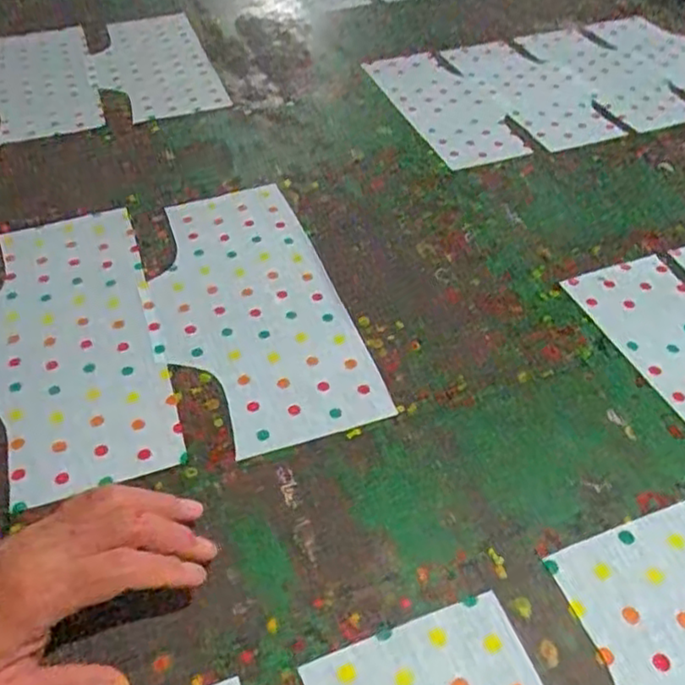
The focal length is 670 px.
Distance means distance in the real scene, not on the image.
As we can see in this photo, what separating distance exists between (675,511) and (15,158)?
784 mm

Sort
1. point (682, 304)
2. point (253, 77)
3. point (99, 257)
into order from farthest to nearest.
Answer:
point (253, 77)
point (99, 257)
point (682, 304)

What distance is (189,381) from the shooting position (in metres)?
0.53

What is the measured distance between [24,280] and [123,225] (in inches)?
4.40

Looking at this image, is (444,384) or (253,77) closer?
(444,384)

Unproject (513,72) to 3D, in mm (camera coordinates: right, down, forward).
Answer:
(239, -376, 928)

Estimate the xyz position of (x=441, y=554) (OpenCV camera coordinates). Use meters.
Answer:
(0.063, 0.136, 0.426)

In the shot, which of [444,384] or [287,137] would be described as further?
[287,137]

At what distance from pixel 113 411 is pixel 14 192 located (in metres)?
0.47

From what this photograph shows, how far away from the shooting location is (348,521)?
444 mm

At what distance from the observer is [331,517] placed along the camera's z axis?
446 millimetres

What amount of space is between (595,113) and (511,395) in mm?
503

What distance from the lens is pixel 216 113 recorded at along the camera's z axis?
86.2cm

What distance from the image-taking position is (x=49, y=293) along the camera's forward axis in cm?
61.3

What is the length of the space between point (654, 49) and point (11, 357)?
958mm

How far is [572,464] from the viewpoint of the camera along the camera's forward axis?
1.546 feet

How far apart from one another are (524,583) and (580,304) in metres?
0.27

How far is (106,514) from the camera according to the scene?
0.38 m

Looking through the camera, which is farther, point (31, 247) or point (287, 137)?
point (287, 137)

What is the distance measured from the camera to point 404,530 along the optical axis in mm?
439

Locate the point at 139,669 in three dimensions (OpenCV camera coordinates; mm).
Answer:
(-116, 187, 380)

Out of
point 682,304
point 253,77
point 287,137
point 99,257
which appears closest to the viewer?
point 682,304

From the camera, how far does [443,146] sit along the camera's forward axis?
785mm
